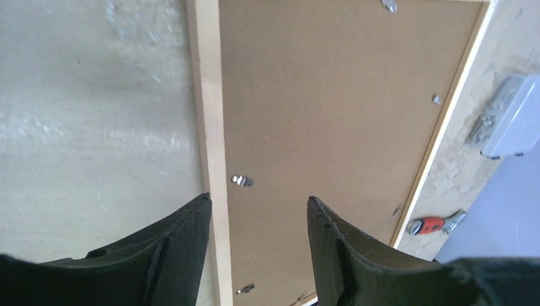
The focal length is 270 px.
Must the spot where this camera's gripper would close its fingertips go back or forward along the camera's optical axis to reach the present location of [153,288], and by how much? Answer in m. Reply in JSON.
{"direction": "back", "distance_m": 0.076}

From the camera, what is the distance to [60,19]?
0.471 ft

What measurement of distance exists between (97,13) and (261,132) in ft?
0.44

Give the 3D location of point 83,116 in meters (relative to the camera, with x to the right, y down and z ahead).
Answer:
(-0.120, -0.024, 0.170)

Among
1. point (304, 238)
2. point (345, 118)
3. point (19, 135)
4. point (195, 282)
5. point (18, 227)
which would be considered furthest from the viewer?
point (304, 238)

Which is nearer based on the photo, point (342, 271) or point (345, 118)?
point (342, 271)

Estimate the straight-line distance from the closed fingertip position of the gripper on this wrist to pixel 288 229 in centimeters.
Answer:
18.0

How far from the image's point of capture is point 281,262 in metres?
0.34

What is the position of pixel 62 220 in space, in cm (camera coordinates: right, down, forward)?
(-15.2, 4.7, 19.4)

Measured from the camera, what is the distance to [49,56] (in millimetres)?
148

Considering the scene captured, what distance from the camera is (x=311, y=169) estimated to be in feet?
0.94

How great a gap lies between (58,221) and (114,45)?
13.1cm

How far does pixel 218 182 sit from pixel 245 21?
122 millimetres

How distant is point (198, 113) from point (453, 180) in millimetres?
535

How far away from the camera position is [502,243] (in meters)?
0.68

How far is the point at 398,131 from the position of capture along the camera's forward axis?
335 mm

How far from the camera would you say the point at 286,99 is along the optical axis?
0.750 ft

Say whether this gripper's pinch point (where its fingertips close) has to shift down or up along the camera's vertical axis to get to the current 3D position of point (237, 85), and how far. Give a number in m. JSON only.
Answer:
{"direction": "up", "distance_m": 0.076}

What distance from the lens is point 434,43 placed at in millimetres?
297

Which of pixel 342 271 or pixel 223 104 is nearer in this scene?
pixel 342 271

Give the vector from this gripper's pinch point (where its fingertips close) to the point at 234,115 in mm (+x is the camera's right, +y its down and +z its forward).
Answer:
(-23, -55, 64)

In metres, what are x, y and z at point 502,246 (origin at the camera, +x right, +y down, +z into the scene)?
(0.574, 0.228, 0.679)

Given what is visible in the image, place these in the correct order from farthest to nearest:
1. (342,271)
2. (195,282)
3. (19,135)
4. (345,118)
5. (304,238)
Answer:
(304,238) > (345,118) > (19,135) > (195,282) > (342,271)

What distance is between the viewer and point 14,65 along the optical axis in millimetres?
143

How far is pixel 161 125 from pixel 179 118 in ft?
0.04

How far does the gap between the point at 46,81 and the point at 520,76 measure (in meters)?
0.59

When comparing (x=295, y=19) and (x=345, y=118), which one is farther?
(x=345, y=118)
